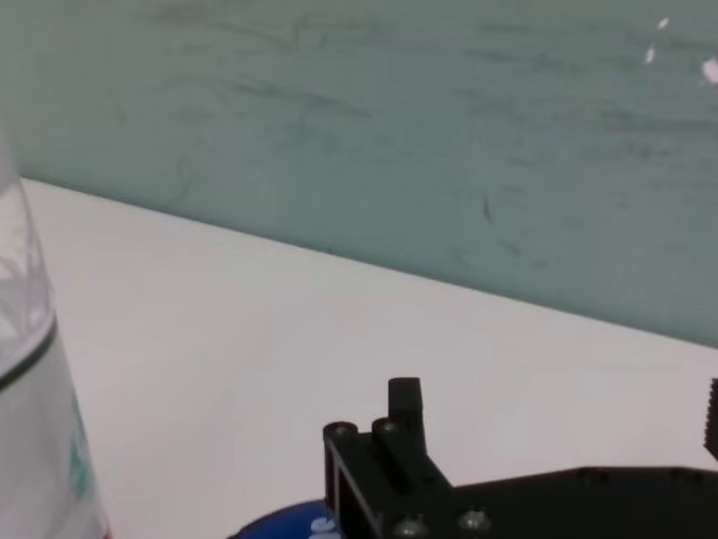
Query: Check if the surface at (341,142) is closer to camera than the surface at (650,219).
Result: no
Query: Depth estimate for the surface at (519,336), please. Measure in millimetres. Just the number.
Result: 368
Query: Judge whether the surface at (348,498) lies more than 90mm away from the camera.
Result: yes
